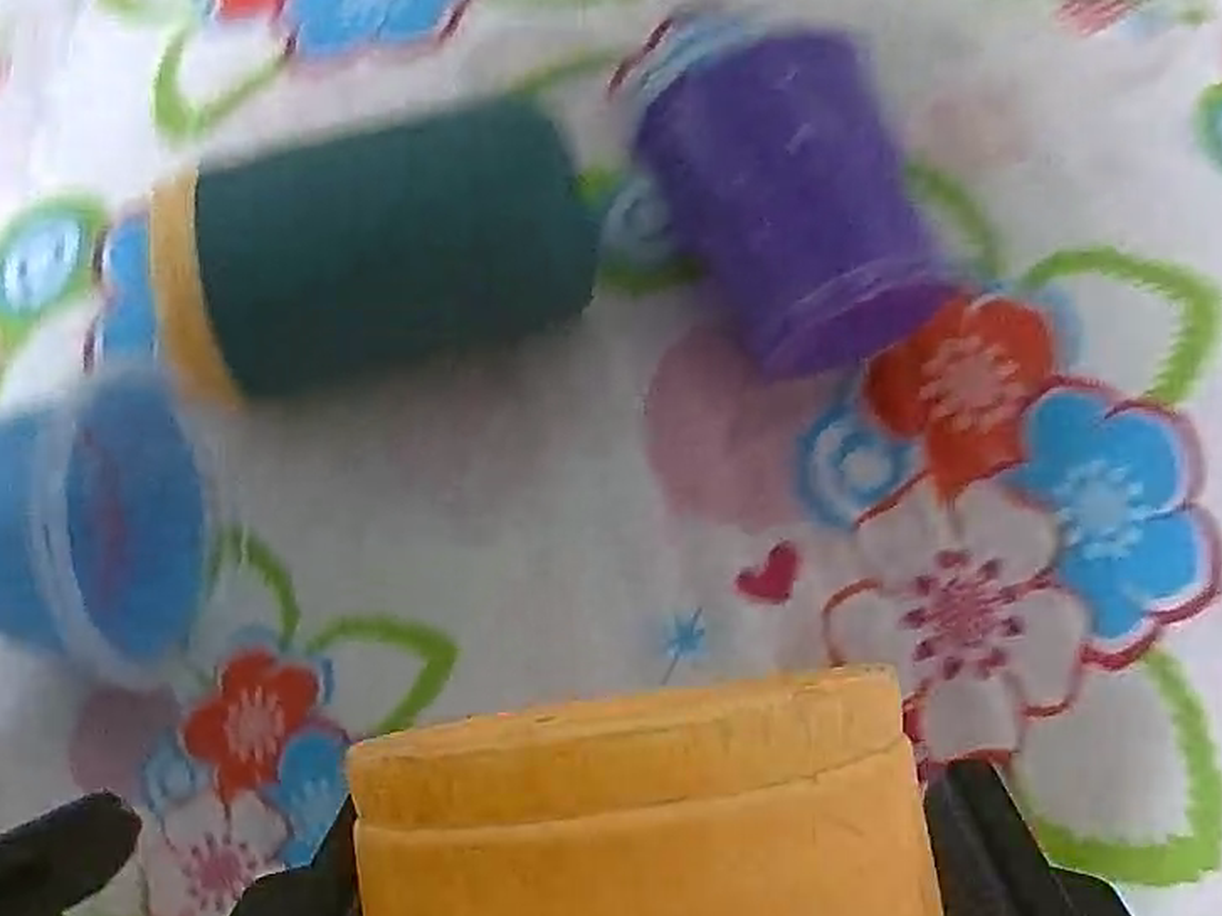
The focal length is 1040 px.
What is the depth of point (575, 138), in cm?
30.8
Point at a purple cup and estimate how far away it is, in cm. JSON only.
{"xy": [774, 160], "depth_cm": 23.5}
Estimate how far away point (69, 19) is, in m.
0.34
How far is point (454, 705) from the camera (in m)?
0.24
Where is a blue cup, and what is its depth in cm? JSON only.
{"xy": [56, 531], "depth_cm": 18.7}
